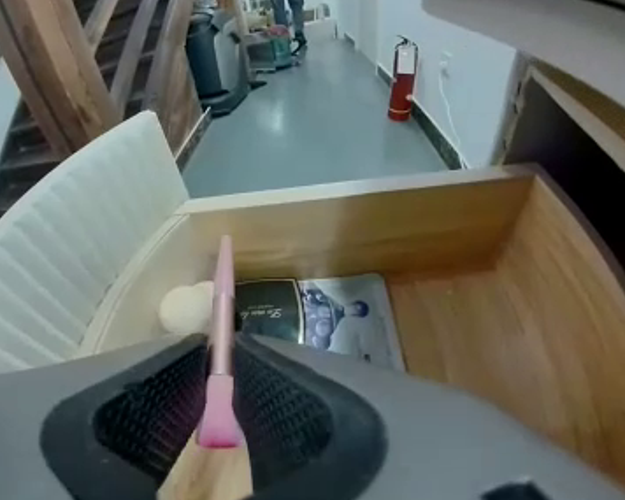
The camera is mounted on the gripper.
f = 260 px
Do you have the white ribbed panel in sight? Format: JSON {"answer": true}
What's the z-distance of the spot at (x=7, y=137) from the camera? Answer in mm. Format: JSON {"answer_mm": 889}
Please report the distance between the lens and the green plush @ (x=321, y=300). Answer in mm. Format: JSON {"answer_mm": null}
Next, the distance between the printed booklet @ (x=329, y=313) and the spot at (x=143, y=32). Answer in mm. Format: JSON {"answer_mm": 1147}
